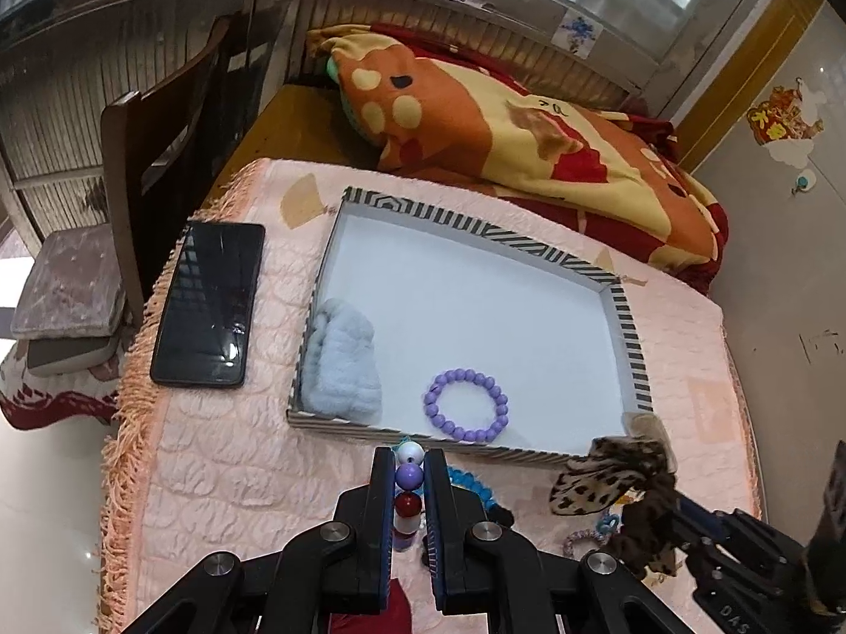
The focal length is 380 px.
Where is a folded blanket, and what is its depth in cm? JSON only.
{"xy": [533, 127], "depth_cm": 35.8}
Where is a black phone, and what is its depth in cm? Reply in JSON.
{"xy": [208, 303], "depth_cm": 26.6}
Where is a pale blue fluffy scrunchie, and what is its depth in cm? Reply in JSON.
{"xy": [345, 364], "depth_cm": 24.1}
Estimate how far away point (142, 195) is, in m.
0.300
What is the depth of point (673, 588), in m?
0.283
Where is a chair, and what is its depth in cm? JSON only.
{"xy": [156, 158], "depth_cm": 29.5}
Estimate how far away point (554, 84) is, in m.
0.510
